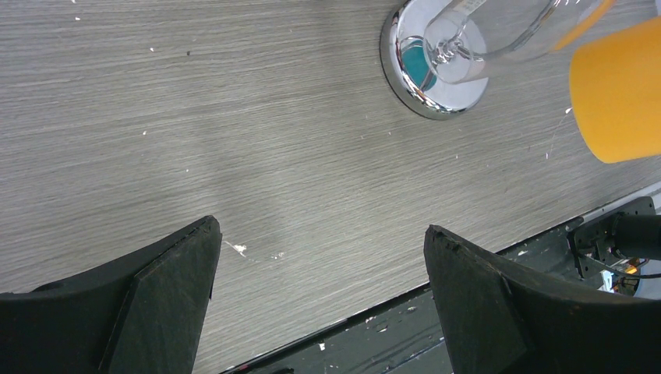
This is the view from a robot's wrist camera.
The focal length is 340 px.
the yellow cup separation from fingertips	8 in
